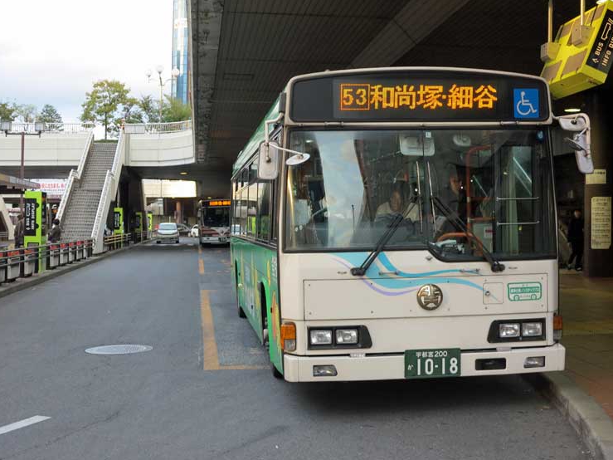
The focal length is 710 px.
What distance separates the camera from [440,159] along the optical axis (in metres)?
6.27

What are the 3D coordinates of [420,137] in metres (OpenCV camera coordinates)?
(1.01, -0.82, 6.31)

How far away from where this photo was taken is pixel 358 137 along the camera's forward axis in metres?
6.28

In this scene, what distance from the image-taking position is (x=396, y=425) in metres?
6.07

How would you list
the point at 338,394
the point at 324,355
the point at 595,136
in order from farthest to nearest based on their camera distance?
1. the point at 595,136
2. the point at 338,394
3. the point at 324,355

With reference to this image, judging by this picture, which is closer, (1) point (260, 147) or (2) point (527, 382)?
(1) point (260, 147)

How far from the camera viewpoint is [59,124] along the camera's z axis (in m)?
52.6

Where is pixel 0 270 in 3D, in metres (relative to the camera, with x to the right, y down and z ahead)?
(-7.80, 1.03, 18.02)

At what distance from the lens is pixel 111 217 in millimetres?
51019

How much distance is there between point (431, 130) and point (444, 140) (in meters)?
0.14

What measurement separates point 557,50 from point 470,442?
516 centimetres

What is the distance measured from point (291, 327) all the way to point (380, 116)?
2023 millimetres

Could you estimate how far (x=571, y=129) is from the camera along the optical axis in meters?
6.21

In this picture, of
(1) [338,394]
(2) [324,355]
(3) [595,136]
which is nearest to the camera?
(2) [324,355]

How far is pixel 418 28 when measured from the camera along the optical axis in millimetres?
15757

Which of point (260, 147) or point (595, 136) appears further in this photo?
point (595, 136)

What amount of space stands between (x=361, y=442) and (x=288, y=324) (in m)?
1.18

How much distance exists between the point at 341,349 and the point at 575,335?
508 cm

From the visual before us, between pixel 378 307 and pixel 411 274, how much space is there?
15.9 inches

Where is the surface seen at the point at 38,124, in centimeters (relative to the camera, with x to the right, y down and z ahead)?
(-1904, -746, 5025)

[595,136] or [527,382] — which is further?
[595,136]

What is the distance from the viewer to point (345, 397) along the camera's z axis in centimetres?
705

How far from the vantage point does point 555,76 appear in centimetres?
843
